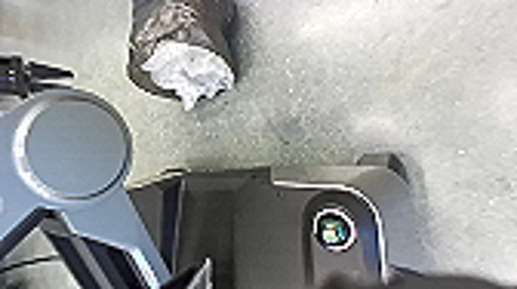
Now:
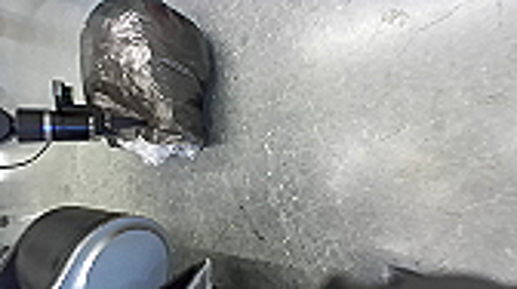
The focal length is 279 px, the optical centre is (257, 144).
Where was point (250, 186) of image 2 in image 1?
[275, 104]
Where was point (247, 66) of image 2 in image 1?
[268, 12]
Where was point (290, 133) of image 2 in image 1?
[306, 57]
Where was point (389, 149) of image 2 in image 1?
[378, 53]
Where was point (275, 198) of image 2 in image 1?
[295, 108]
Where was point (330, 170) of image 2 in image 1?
[337, 78]
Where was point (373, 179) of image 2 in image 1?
[369, 77]
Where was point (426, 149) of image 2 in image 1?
[403, 48]
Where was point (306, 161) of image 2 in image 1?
[318, 75]
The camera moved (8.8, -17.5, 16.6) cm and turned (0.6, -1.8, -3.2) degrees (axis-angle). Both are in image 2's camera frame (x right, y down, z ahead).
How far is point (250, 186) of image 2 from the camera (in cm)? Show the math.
In image 1: (275, 104)
Lens distortion: small
Without the rotation = (275, 104) rotated by (-0.6, 1.8, 3.2) degrees = (286, 108)
Shift in y = 108 - 186 = -78 px
Pixels from centre = 108 - 144 = -36 px
Depth = (focal length * move down - pixels from centre * move ahead) / shift = (279 * (-17.5) - (-36) * 16.6) / (-78) = (-4882.5 - (-597.6)) / (-78) = -4284.9 / (-78) = 54.9 cm
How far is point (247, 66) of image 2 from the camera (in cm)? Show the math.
In image 1: (268, 12)
Lens distortion: small
Without the rotation = (268, 12) rotated by (-0.6, 1.8, 3.2) degrees = (284, 16)
Shift in y = 16 - 66 = -50 px
Pixels from centre = 16 - 144 = -128 px
Depth = (focal length * move down - pixels from centre * move ahead) / shift = (279 * (-17.5) - (-128) * 16.6) / (-50) = (-4882.5 - (-2124.8)) / (-50) = -2757.7 / (-50) = 55.2 cm
